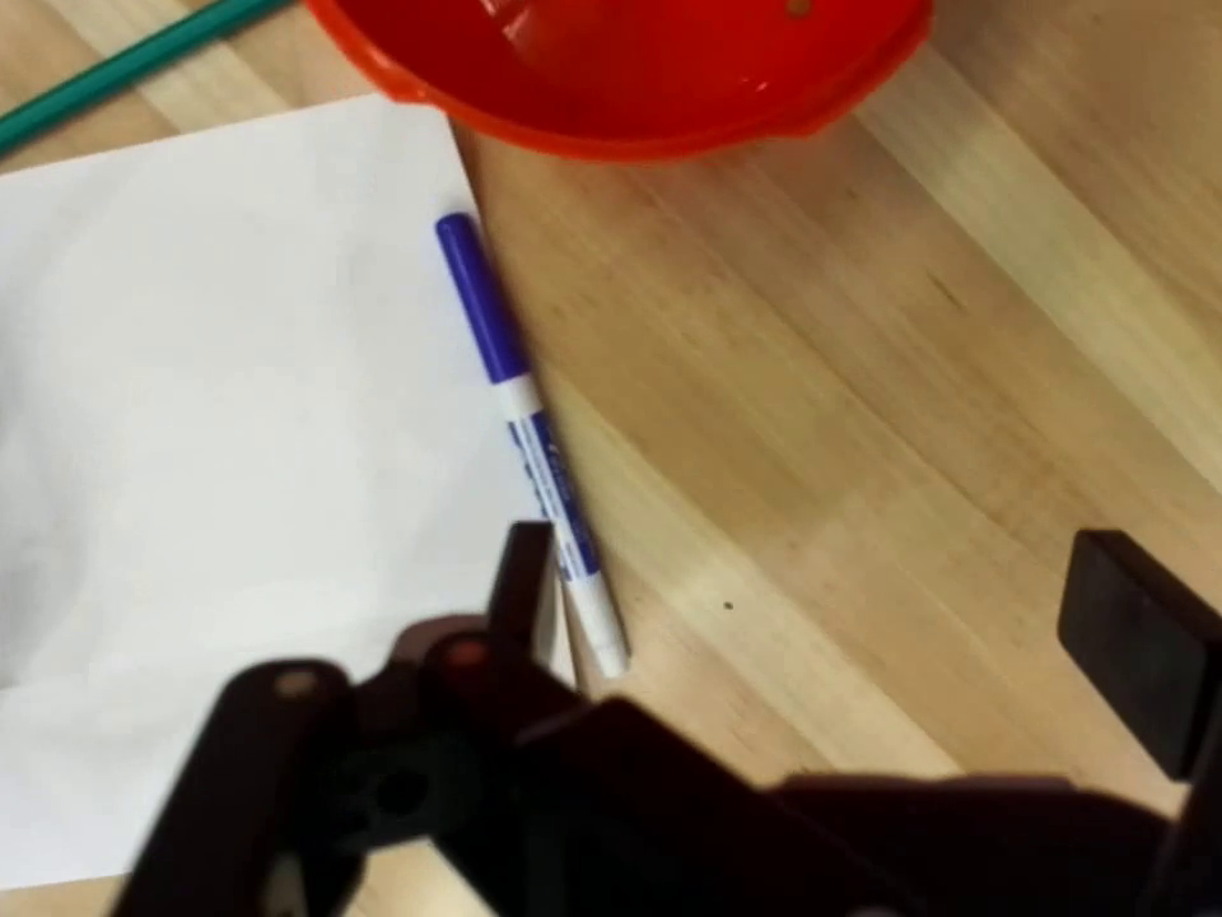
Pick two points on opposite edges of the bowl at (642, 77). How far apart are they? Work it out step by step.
Actual size: about 10.1 cm
Edges: (371, 81), (884, 81)
Size in the image = 884 - 371 = 513 px
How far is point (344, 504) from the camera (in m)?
0.277
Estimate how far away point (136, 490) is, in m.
0.280
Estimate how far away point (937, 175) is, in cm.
25.3
